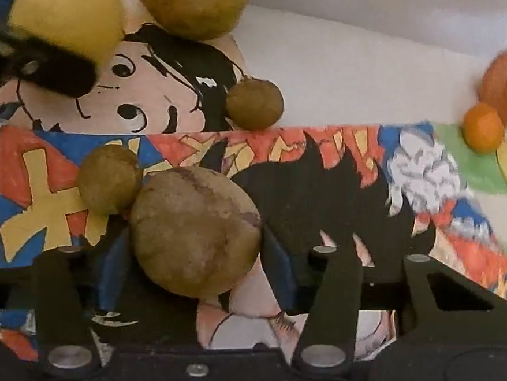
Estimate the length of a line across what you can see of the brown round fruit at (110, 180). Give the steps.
Physical size ≈ 2.8 cm
Opposite edges: (110, 144), (110, 214)
Size in the image = 214 - 144 = 70 px
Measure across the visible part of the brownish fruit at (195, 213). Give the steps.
Physical size ≈ 4.2 cm
Opposite edges: (195, 167), (195, 298)
Size in the image = 298 - 167 = 131 px
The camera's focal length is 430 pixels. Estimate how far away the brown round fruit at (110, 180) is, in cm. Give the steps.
Depth = focal length × physical size / size in the image = 430 × 2.8 / 70 = 17.2 cm
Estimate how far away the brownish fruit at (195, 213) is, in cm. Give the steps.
Depth = focal length × physical size / size in the image = 430 × 4.2 / 131 = 13.8 cm
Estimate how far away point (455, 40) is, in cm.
32.9
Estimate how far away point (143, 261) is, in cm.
13.1
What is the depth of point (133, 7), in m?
0.26
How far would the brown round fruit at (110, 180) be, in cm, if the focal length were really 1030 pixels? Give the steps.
Depth = focal length × physical size / size in the image = 1030 × 2.8 / 70 = 41.2 cm
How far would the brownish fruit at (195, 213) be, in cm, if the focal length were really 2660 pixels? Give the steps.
Depth = focal length × physical size / size in the image = 2660 × 4.2 / 131 = 85.3 cm
